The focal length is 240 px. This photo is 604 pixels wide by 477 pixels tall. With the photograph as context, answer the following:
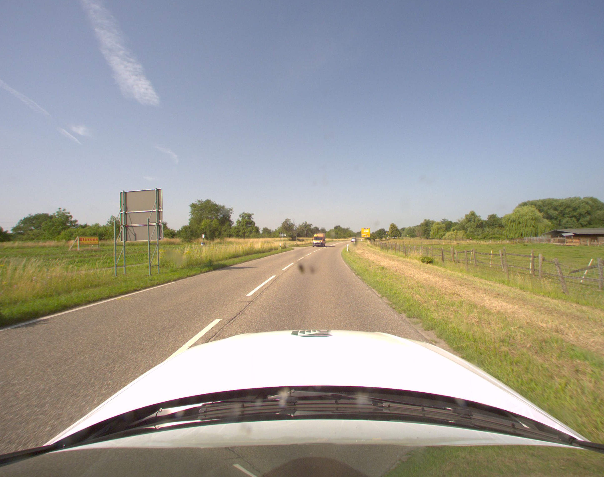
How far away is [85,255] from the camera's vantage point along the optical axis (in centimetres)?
2358

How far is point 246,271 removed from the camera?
12.2m

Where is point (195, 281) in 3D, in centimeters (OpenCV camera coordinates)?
(-398, 161, 924)

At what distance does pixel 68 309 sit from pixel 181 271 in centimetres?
596

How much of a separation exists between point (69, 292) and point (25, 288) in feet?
2.93

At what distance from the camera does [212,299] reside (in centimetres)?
632

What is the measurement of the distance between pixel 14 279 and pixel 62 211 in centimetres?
8823

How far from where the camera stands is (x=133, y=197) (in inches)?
466

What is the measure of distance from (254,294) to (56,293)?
19.4ft

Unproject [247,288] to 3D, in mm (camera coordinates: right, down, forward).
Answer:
(-1725, 1582, 7791)

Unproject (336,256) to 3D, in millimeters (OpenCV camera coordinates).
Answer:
(3248, 1669, 22162)

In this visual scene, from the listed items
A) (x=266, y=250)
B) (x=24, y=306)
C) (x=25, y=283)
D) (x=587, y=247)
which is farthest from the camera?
(x=587, y=247)

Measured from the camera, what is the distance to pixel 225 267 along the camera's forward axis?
14.1 meters

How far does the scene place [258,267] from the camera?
46.4 ft

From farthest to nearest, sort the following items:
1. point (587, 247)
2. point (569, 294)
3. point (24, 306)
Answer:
1. point (587, 247)
2. point (569, 294)
3. point (24, 306)

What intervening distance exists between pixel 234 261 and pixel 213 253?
9.80 ft

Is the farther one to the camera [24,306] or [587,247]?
[587,247]

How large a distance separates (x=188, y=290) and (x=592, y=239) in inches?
3756

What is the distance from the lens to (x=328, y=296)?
6.62 m

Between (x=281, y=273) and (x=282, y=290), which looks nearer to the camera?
(x=282, y=290)

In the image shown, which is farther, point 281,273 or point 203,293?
point 281,273

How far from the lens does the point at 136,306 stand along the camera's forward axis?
18.7 feet

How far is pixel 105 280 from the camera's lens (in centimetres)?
893
